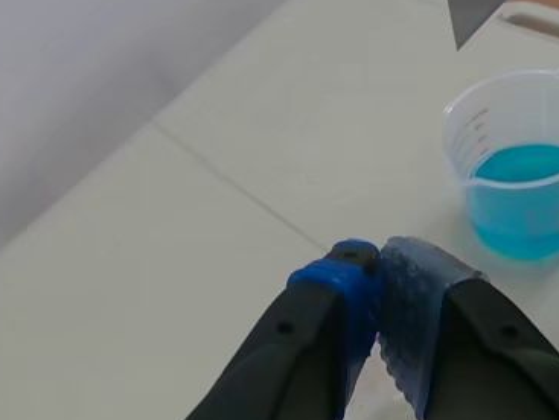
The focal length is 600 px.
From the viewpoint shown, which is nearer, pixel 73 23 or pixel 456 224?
pixel 456 224

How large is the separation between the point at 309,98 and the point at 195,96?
12.8cm

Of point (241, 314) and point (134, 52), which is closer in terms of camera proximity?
point (241, 314)

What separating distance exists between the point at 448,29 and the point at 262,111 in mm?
179

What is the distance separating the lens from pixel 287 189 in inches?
18.92

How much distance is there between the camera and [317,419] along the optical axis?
77mm

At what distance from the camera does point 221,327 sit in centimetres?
42.4

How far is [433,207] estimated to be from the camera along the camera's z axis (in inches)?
16.39

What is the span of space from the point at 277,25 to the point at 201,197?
22.0cm

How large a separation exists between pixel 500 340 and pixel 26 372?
0.470 meters

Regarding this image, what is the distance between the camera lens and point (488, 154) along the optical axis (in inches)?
15.29

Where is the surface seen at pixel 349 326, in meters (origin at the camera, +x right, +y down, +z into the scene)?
(0.011, 0.018, 0.089)

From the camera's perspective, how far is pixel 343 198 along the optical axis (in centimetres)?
45.3

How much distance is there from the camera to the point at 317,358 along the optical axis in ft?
0.241

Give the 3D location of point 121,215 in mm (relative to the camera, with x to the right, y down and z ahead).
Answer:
(-138, 5, 539)

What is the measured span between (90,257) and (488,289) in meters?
0.482

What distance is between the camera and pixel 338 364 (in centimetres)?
8.6

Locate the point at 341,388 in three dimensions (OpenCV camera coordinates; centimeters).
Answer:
(1.0, 2.7, 9.0)

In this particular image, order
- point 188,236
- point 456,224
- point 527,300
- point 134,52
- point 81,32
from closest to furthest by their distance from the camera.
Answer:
point 527,300, point 456,224, point 188,236, point 81,32, point 134,52

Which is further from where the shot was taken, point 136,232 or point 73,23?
point 73,23

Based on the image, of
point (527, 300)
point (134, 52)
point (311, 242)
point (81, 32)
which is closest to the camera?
point (527, 300)

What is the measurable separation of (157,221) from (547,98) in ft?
1.047

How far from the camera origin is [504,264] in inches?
14.45
